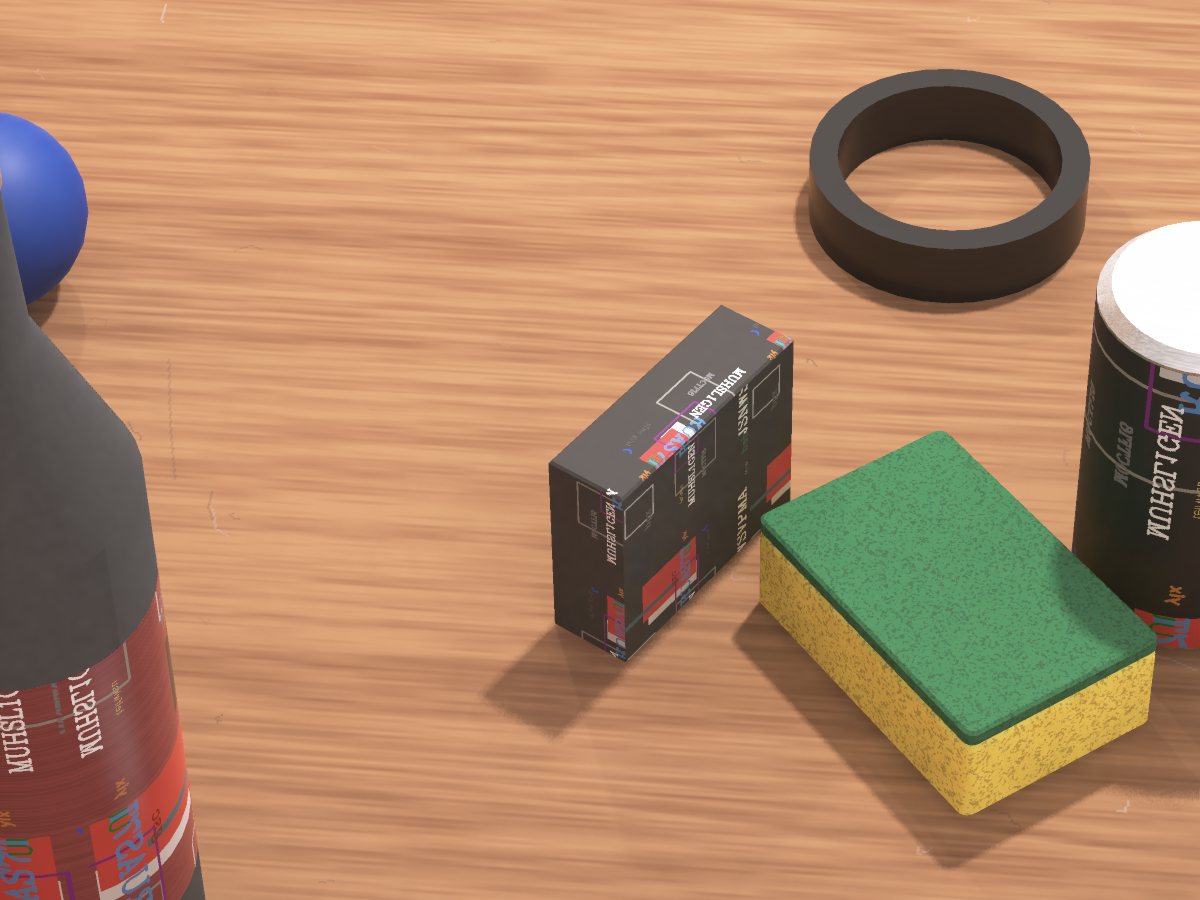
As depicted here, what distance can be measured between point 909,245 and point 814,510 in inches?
5.63

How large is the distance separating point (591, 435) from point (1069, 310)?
21.6 centimetres

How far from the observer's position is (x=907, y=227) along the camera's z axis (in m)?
1.273

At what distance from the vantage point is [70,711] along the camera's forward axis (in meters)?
0.972

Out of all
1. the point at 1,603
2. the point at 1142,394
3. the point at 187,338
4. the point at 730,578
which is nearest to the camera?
the point at 1,603

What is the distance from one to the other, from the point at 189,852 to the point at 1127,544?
0.295m

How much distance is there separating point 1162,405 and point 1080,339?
0.569 feet

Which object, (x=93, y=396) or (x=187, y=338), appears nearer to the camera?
(x=93, y=396)

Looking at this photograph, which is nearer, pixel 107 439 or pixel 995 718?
pixel 107 439

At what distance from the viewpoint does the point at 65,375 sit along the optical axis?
939mm

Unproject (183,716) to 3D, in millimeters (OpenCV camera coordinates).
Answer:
(-126, 80, 1155)

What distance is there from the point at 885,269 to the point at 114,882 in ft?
1.258

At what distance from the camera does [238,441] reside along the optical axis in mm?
1240

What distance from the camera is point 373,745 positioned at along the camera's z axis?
114.5 cm

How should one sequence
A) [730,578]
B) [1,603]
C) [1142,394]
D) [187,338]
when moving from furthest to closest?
[187,338] > [730,578] > [1142,394] > [1,603]

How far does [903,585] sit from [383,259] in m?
0.256

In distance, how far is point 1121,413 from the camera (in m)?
1.110

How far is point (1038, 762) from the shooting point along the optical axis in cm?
112.2

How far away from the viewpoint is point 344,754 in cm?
114.3

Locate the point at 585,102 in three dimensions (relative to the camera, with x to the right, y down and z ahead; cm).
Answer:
(-0.5, -12.3, 136.1)

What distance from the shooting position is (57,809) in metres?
0.995

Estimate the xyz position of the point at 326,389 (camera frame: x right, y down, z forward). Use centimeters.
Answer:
(-9.0, -2.0, 125.7)

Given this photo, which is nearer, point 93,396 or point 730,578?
point 93,396
